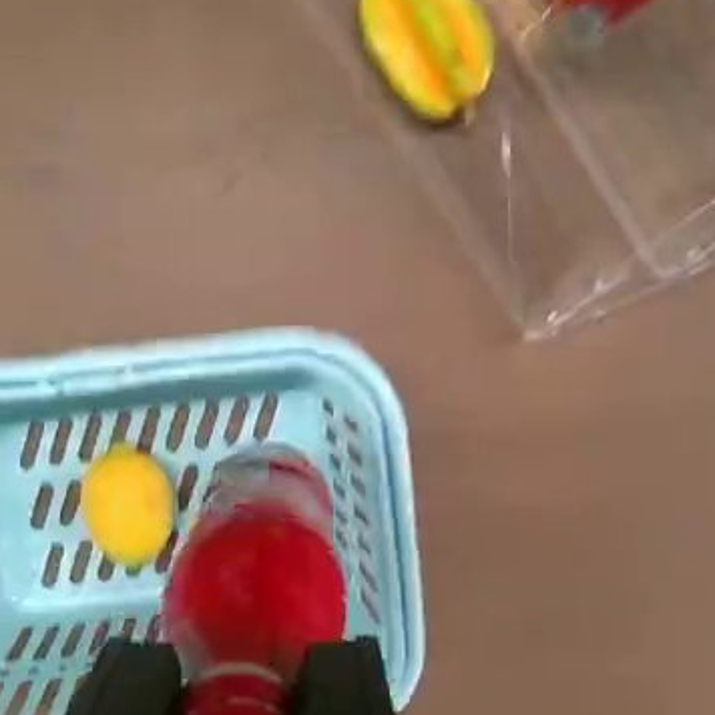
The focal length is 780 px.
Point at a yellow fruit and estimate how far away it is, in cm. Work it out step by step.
Pixel: (426, 29)
Opposite edges: (380, 65), (476, 3)
Apparent size = √((476 - 380)² + (65 - 3)²) = 114 px
Actual size ≈ 7.1 cm
Depth = focal length · actual size / apparent size = 780 · 7.1 / 114 = 48.6 cm
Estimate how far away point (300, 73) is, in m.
0.54
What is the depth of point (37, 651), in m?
0.55
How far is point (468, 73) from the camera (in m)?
0.50
